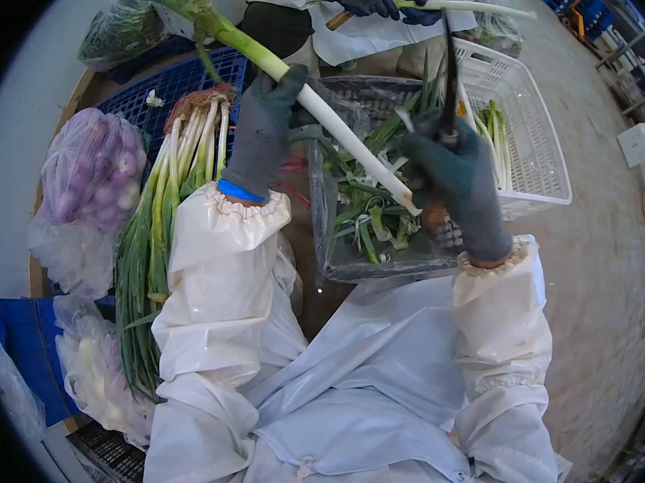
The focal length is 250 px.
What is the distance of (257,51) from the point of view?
0.208 meters

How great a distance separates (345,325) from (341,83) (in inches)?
22.30

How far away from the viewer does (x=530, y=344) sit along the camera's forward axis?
0.674 ft

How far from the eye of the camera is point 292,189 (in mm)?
840

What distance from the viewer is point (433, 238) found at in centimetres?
59.0

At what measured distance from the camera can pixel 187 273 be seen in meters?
0.223

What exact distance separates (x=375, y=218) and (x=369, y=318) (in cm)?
29.7

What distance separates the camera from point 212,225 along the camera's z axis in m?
0.205

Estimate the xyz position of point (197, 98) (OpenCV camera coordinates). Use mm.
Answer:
(-397, -440, 601)

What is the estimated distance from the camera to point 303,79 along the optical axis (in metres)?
0.220

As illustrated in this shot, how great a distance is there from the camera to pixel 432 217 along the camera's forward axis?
26.1cm

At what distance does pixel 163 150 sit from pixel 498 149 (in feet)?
3.940

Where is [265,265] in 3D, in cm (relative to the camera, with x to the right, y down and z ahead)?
(-6.9, 2.8, 28.9)

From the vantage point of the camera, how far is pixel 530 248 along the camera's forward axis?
0.183 metres

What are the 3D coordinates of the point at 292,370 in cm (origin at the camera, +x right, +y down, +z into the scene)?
(-5.2, 20.9, 36.2)
